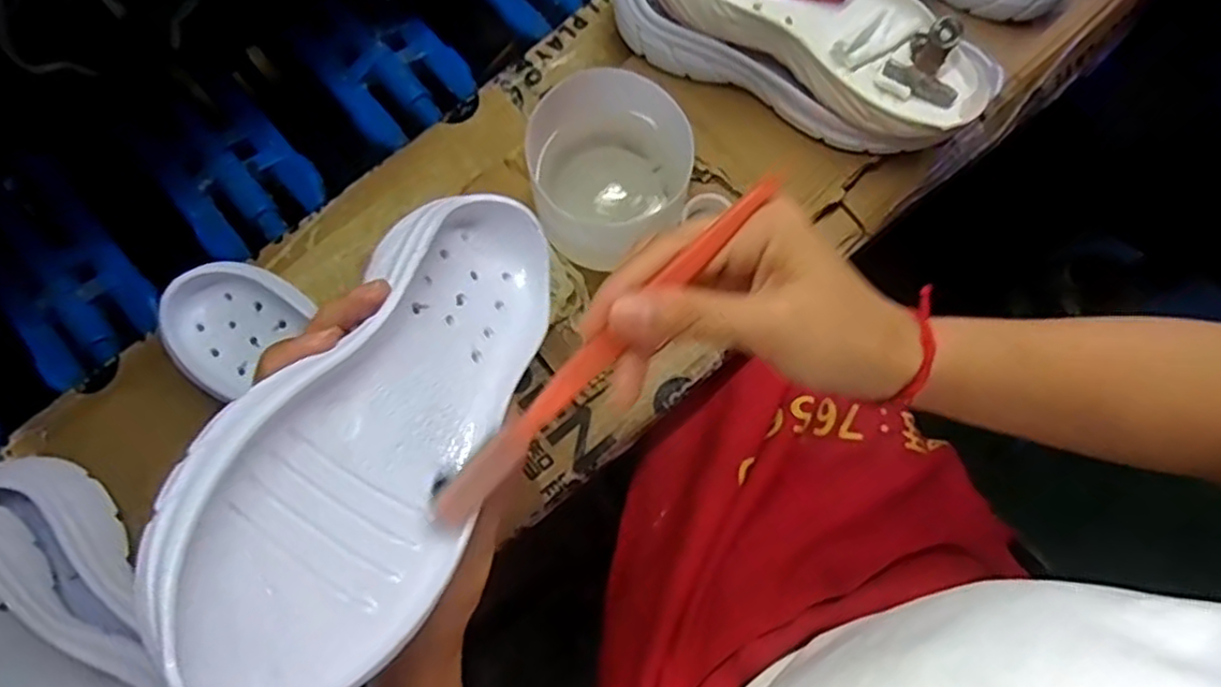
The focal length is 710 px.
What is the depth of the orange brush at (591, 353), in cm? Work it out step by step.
Opposite edges: (775, 178), (438, 519)
Actual span across the line of sight: about 17.7 cm
Span in pixels = sqrt((775 - 438)^2 + (519 - 178)^2) = 479 px
Distance from the camera = focal length * actual span / span in pixels = 710 * 17.7 / 479 = 26.2 cm
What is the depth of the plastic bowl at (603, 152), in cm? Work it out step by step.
Opposite edges: (609, 67), (609, 271)
Actual span across the line of sight: about 12.2 cm
Span in pixels = 271 - 67 = 204 px
Distance from the camera = focal length * actual span / span in pixels = 710 * 12.2 / 204 = 42.5 cm
